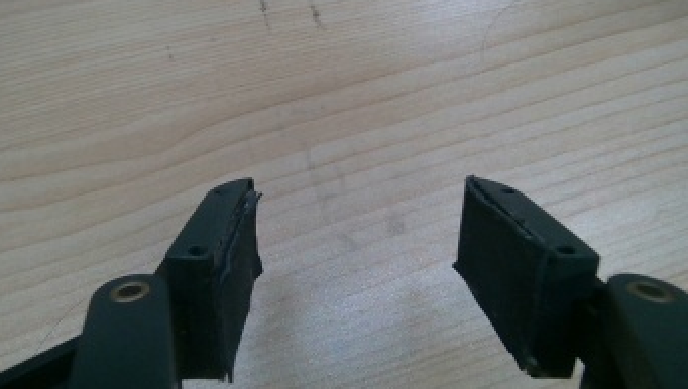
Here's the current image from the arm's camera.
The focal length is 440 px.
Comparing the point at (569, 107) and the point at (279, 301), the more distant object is the point at (569, 107).
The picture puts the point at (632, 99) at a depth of 168 mm.
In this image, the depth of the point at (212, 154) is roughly 153 mm.
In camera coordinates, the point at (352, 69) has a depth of 172 mm.
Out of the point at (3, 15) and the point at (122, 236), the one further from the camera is the point at (3, 15).
